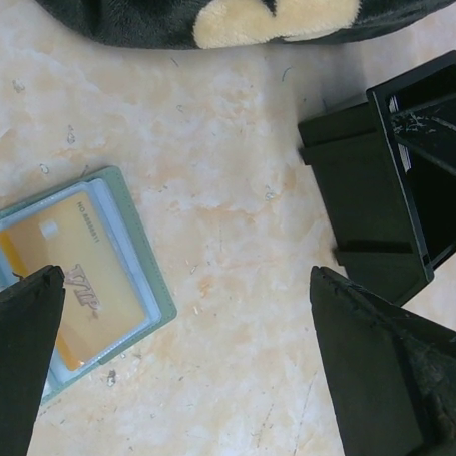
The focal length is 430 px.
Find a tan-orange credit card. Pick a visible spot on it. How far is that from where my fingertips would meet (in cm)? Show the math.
Where the fingertips would meet: pixel (185, 276), depth ~ 14.9 cm
Tan-orange credit card: pixel (58, 238), depth ~ 23.3 cm
Ahead = object depth - fingertip depth = 23.3 - 14.9 = 8.4 cm
Right of the fingertips ~ -6.8 cm
Down from the fingertips ~ -1.0 cm
Total distance = sqrt(ahead**2 + right**2 + down**2) = sqrt(8.4**2 + (-6.8)**2 + (-1.0)**2) = 10.9 cm
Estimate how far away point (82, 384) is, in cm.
25.0
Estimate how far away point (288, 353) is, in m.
0.34
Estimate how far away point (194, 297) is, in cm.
29.3
